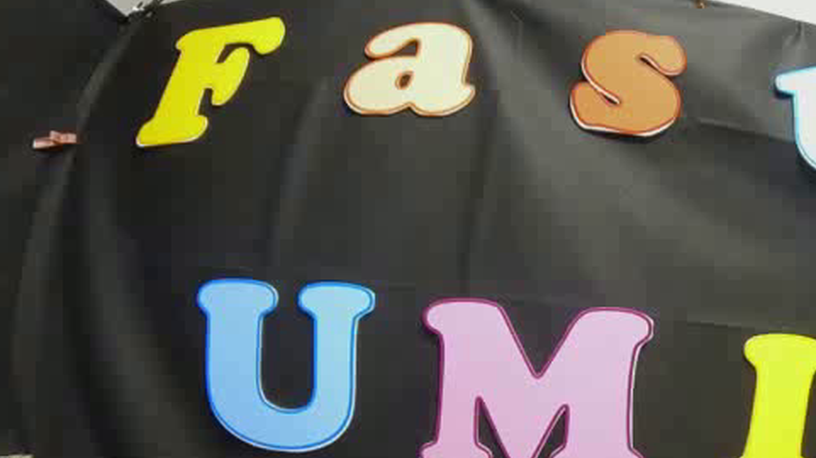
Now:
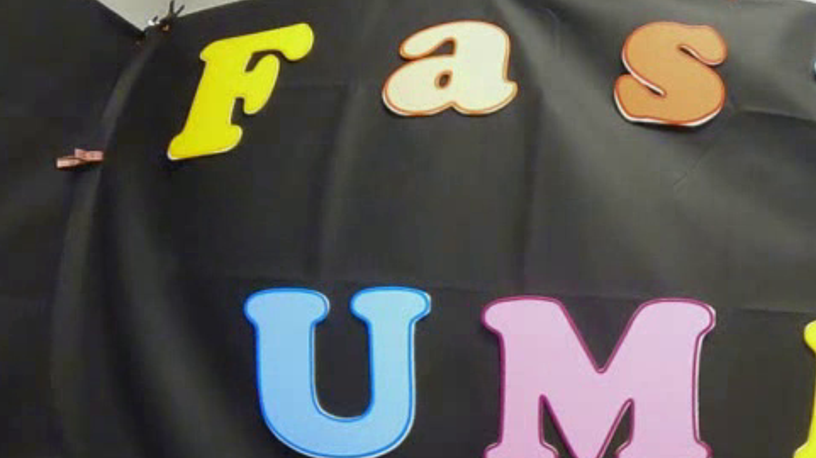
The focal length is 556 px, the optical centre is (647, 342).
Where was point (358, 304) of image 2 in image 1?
[306, 298]
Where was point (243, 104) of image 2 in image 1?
[211, 95]
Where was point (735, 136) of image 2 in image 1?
[688, 148]
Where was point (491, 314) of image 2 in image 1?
[433, 314]
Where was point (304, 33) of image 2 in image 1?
[276, 27]
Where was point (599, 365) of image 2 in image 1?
[536, 370]
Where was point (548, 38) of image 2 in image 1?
[511, 42]
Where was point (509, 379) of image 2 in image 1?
[447, 379]
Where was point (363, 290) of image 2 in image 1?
[312, 285]
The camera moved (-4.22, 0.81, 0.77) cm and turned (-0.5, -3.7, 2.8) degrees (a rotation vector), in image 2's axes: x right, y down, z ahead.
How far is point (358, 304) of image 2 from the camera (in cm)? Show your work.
Same point in image 1: (306, 298)
Lens distortion: too large to triangulate
Depth ≈ 77.4 cm
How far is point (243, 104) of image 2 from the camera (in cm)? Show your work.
Same point in image 1: (211, 95)
Lens distortion: too large to triangulate
Depth ≈ 72.2 cm
